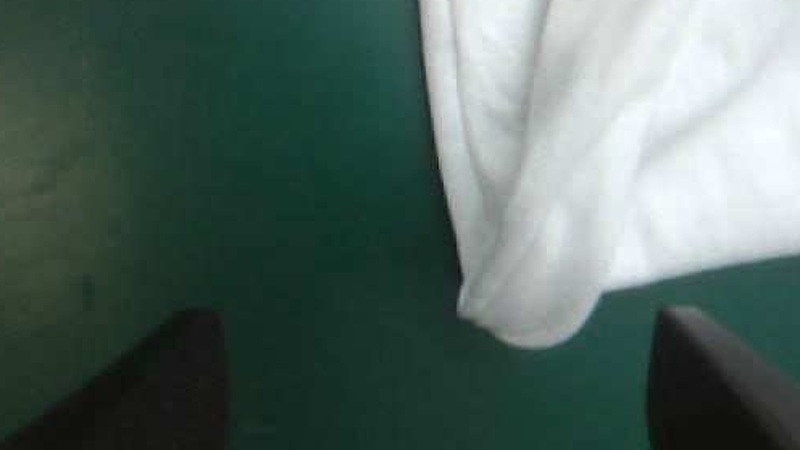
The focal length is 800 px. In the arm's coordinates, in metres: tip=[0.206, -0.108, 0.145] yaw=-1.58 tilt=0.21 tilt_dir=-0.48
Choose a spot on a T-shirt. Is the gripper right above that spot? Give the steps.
T-shirt: at (525, 312)
Spot straight below the gripper: (414, 243)
Offset right in the picture ≈ 0.022 m
Offset up in the picture ≈ -0.010 m
Picture right, in the arm's axes = (cos(yaw), sin(yaw)) = (cos(-1.58), sin(-1.58)) = (-0.009, -1.000)
Picture up, in the arm's axes = (-sin(yaw), cos(yaw)) = (1.000, -0.009)
Move = offset right × picture right + offset up × picture up = 0.022 × (-0.009, -1.000) + (-0.010) × (1.000, -0.009) = (-0.010, -0.022) m
New position = tip + move = (0.206, -0.108) + (-0.010, -0.022) = (0.196, -0.130) m
Distance to move = √((-0.010)² + (-0.022)²) = 0.024 m
Lined up (within 0.02 m)? 0.024 ≥ 0.02, so no
